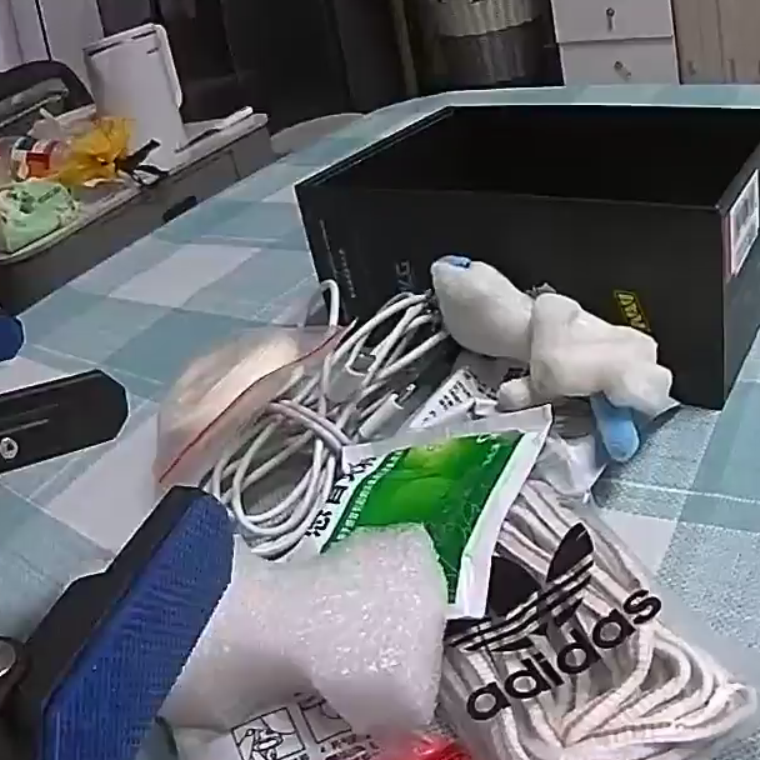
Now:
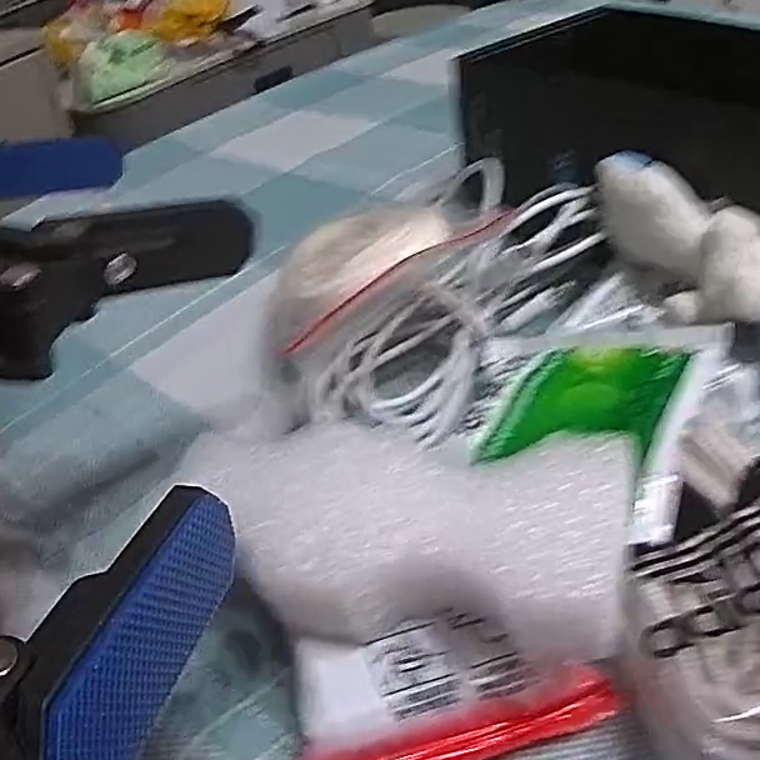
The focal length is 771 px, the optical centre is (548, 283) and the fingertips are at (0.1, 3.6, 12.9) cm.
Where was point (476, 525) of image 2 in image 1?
[292, 618]
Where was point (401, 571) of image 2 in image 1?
[243, 664]
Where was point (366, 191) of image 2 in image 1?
[245, 318]
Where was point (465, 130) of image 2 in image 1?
[314, 253]
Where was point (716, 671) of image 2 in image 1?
[539, 728]
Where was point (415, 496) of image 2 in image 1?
[247, 597]
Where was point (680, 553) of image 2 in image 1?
[505, 622]
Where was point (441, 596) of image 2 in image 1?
[286, 683]
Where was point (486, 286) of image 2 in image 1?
[336, 398]
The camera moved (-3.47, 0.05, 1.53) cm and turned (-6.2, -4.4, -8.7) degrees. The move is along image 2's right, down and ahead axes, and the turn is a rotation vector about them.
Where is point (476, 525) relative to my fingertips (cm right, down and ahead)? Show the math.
Match in image 1: (292, 618)
Lens distortion: too large to triangulate
Depth ≈ 12.7 cm
Right of the camera = (x - centre x) * depth / focal length = (476 - 548) * 12.7 / 771 = -1.2 cm
Down from the camera = (y - centre y) * depth / focal length = (525 - 283) * 12.7 / 771 = 4.0 cm
From the fingertips = (right, down, depth) - fingertips = (-1.2, 4.0, 12.7) - (0.1, 3.6, 12.9) = (-1.3, 0.4, -0.2) cm
Would closing now pinch that exact spot? yes
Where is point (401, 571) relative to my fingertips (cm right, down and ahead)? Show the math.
Match in image 1: (243, 664)
Lens distortion: too large to triangulate
Depth ≈ 12.5 cm
Right of the camera ≈ -2.5 cm
Down from the camera ≈ 5.0 cm
From the fingertips = (right, down, depth) - fingertips = (-2.5, 5.0, 12.5) - (0.1, 3.6, 12.9) = (-2.6, 1.4, -0.4) cm
Would closing now pinch that exact spot? maybe
